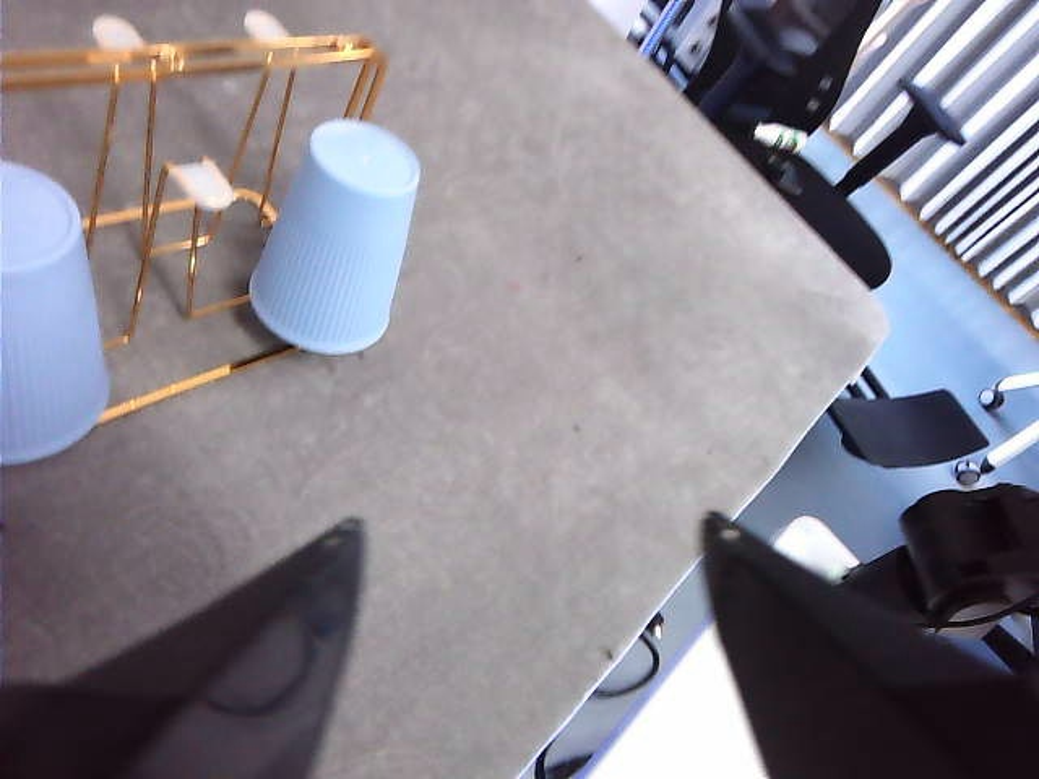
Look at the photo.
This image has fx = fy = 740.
<question>How much length does the light blue ribbed cup at pixel (322, 284) have? Give it in centimetres. Digits only.</question>
<answer>12.8</answer>
<question>what is distance of the light blue ribbed cup at pixel (322, 284) to the camera
Give it in centimetres. Digits only.</question>
<answer>39.7</answer>
<question>I'm about to grab the light blue ribbed cup at pixel (322, 284). How wide is it? Give it in centimetres. Digits only.</question>
<answer>6.8</answer>
